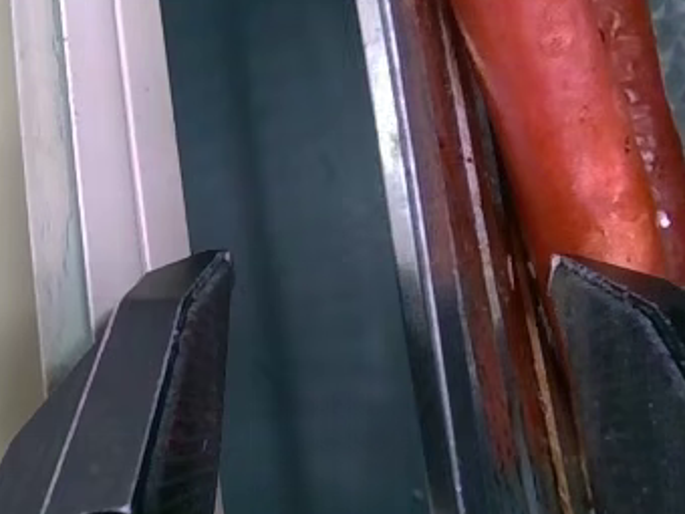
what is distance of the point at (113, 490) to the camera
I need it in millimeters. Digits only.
60

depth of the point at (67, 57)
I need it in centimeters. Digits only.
9.5

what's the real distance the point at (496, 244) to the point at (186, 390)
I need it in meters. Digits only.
0.068

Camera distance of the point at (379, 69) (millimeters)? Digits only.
114

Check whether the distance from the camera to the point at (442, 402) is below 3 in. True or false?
false

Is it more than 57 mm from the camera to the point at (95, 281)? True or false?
true

